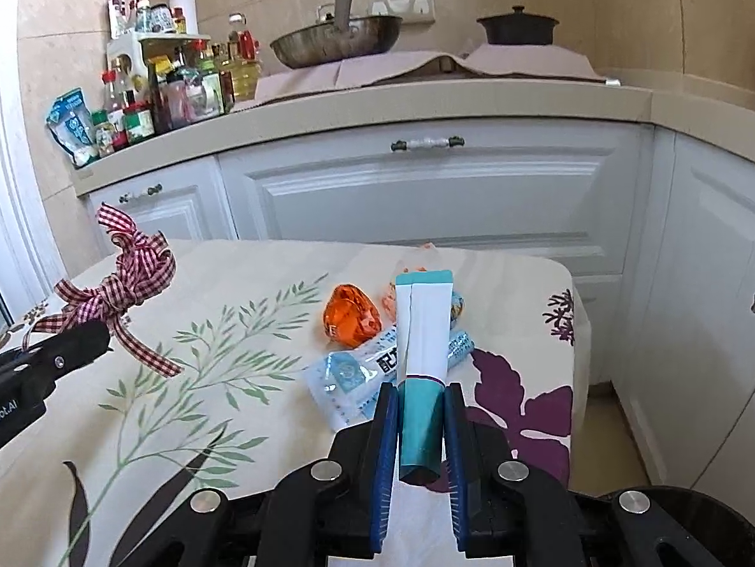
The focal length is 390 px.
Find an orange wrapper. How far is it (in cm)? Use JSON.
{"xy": [351, 320], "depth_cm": 27.7}
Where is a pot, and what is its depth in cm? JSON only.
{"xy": [507, 29], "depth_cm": 71.3}
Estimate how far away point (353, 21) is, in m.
0.64
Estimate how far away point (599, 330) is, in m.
0.82
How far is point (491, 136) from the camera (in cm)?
59.9
